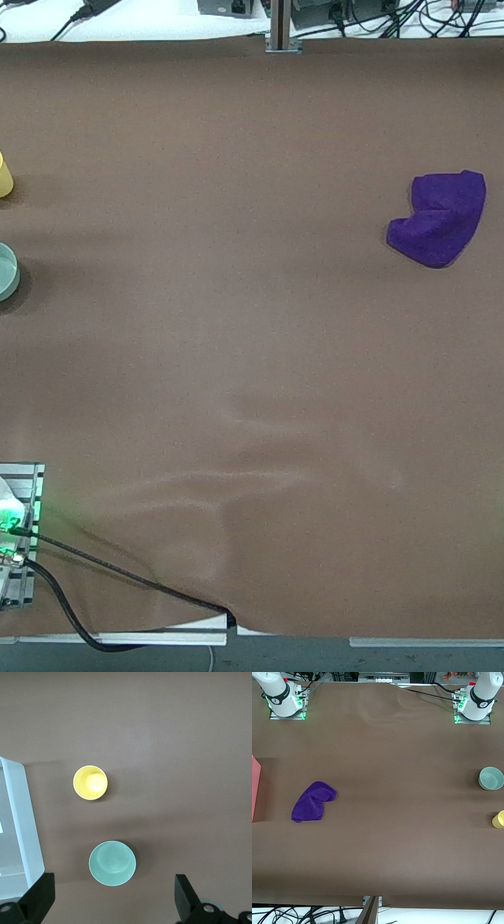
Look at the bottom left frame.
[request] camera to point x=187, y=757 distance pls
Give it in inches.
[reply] 20.6
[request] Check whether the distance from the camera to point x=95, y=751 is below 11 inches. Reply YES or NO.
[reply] NO.
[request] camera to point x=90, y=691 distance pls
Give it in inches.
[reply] 19.9
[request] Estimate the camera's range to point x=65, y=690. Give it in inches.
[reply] 19.9
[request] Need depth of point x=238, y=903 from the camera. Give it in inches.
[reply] 22.5
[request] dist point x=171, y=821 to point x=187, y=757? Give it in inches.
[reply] 6.8
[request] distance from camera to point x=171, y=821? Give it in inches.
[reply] 21.5
